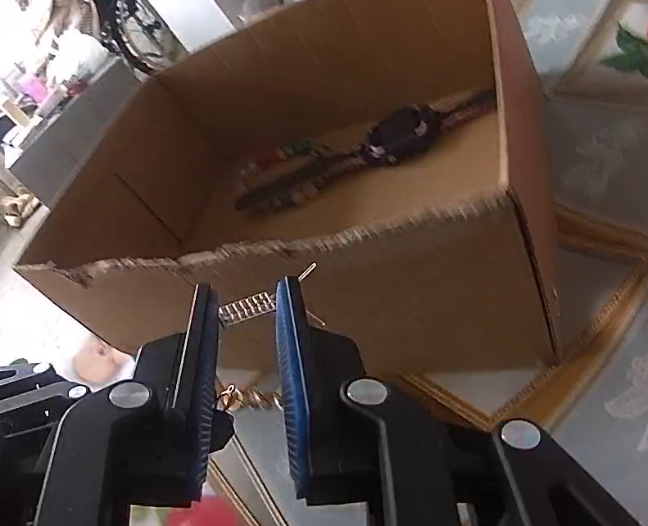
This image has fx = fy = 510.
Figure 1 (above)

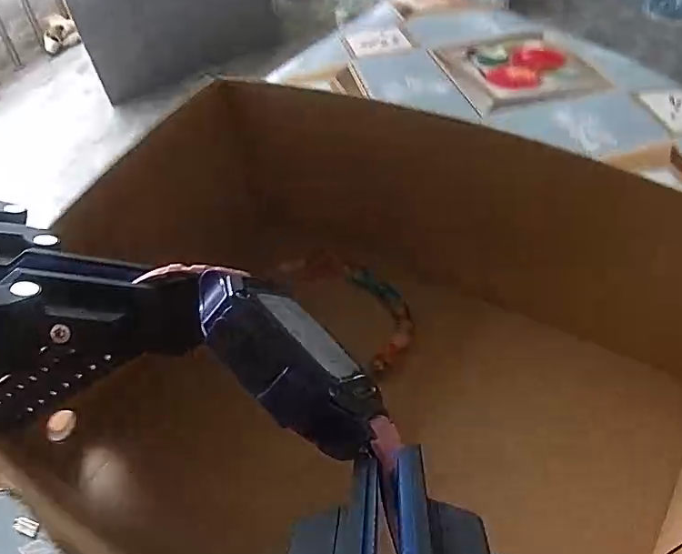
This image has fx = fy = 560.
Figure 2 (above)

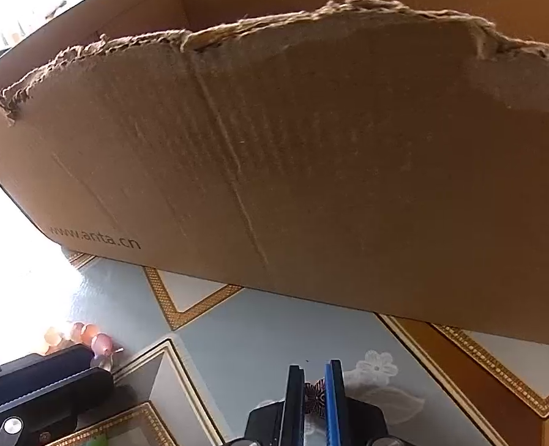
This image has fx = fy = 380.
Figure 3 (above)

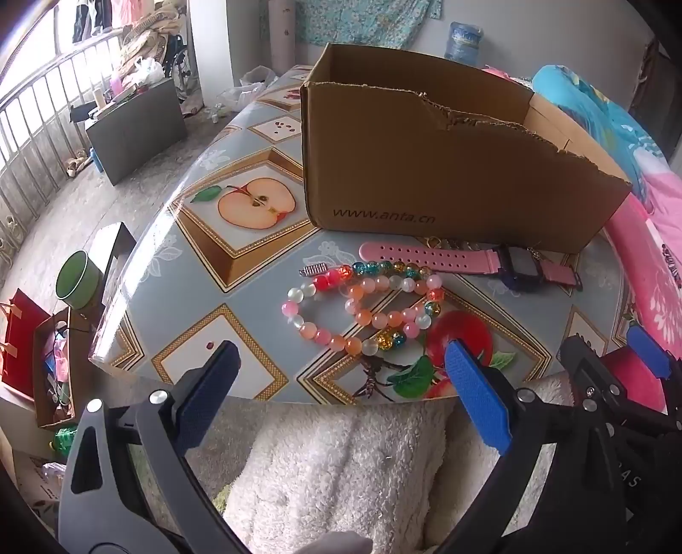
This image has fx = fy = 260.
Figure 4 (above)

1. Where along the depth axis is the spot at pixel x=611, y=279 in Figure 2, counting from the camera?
0.247 m
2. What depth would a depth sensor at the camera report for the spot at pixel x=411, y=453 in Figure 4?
0.138 m
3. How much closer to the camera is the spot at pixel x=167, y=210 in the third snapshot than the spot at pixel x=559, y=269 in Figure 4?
0.058 m
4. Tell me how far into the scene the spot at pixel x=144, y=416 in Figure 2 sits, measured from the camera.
0.298 m
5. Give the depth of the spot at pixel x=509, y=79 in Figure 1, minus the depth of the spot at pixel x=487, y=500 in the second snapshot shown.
-0.063 m
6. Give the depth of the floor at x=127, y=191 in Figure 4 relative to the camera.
0.929 m
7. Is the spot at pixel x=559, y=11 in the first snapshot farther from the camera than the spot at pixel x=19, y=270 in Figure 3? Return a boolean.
True
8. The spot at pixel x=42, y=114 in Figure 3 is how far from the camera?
0.105 m
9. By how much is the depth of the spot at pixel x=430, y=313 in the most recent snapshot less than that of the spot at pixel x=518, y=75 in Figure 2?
0.316 m
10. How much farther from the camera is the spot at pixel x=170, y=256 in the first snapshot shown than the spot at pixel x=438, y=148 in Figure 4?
0.278 m
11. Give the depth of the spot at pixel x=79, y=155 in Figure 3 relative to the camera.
0.118 m
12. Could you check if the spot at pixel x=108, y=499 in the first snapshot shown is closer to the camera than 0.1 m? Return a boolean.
True
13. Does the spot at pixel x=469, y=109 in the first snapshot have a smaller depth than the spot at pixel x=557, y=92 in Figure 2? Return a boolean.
True
